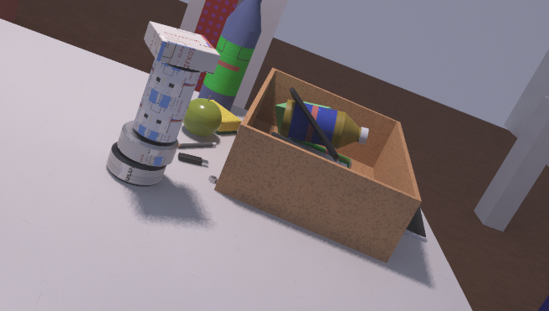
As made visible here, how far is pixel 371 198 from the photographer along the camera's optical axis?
2.981ft

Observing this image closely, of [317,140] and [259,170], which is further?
[317,140]

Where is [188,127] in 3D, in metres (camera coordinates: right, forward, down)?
(-0.157, 1.073, -0.051)

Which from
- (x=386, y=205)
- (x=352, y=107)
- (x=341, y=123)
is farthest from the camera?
(x=352, y=107)

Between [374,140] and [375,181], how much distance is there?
39.6 cm

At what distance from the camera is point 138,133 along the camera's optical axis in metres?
0.834

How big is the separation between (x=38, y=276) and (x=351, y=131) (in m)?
0.606

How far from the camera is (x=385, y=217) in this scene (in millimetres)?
918

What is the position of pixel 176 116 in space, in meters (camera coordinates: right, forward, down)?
(-0.138, 0.826, -0.055)

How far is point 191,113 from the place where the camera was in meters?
1.061

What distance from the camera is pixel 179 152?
0.983 metres

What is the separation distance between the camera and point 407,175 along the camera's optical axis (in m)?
1.008

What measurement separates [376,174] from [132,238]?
2.122 feet

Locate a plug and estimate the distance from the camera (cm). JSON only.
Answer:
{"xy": [192, 159], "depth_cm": 98.1}

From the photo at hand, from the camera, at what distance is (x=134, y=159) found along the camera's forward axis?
83.5 centimetres

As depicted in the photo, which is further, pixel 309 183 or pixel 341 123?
pixel 341 123

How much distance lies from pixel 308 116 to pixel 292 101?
0.083 meters

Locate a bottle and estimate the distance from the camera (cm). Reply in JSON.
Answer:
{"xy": [327, 121], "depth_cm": 104.3}

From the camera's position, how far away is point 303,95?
49.91 inches
